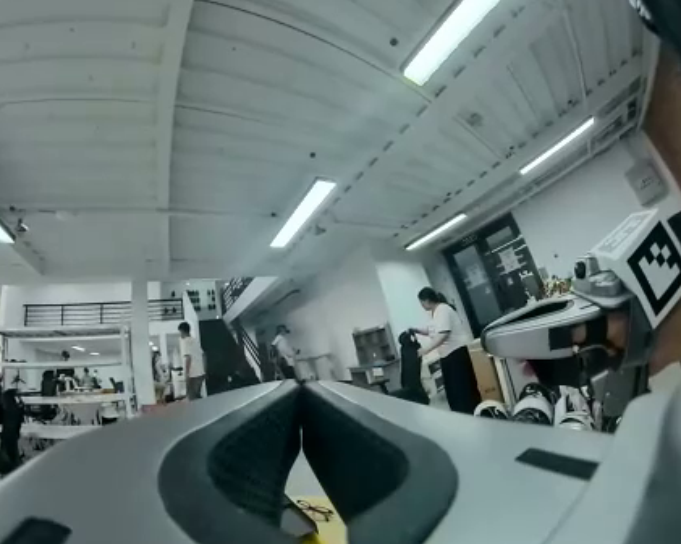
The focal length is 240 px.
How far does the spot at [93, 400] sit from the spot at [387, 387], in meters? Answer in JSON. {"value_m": 4.21}
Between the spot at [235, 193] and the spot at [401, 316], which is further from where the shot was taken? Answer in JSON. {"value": "spot at [401, 316]"}
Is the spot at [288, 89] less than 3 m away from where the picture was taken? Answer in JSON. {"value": true}
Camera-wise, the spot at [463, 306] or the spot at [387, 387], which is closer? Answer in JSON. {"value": "spot at [387, 387]"}
